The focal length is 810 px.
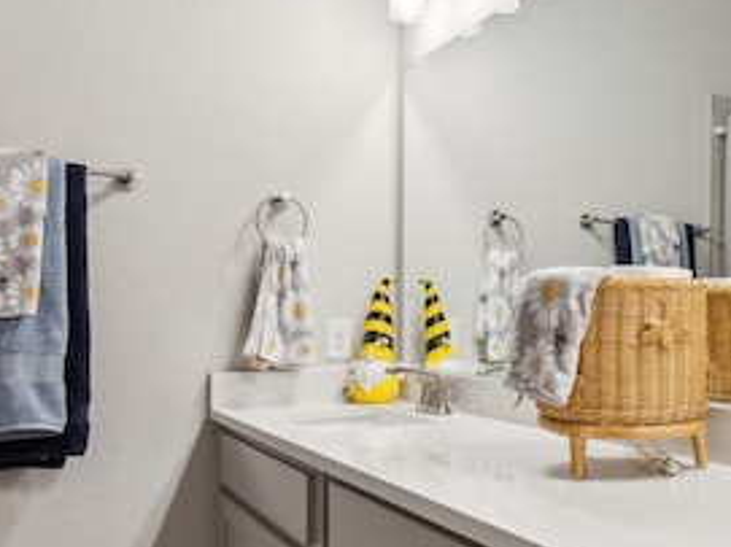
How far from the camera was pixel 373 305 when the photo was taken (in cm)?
227

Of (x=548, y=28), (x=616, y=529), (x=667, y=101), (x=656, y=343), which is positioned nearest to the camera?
(x=616, y=529)

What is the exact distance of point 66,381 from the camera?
1.94m

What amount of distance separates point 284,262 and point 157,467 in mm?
585

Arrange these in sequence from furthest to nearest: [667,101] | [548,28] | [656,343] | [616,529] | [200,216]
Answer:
[200,216] > [548,28] > [667,101] > [656,343] > [616,529]

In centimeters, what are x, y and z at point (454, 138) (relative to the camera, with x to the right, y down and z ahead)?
(25, -35, 214)

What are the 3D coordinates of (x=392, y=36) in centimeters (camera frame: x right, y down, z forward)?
(10, -68, 240)

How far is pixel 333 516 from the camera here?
1.33m

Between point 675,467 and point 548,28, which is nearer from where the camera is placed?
point 675,467

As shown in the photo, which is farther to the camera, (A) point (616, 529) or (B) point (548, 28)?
(B) point (548, 28)

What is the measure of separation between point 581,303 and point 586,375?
0.11 meters

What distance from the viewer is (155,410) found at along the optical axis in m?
2.09

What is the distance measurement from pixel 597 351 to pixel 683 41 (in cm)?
64

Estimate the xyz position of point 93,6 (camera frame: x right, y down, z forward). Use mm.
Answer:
(-602, -614, 2100)

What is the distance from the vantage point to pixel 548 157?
1.78 metres

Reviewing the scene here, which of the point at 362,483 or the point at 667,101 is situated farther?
the point at 667,101

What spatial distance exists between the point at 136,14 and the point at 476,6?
82 centimetres

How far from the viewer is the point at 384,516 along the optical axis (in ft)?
3.73

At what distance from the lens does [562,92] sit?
1.75m

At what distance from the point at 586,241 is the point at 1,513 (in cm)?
143

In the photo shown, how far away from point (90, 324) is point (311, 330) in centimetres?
50

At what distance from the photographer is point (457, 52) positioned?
2.14 m

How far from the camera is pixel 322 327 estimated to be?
7.44ft
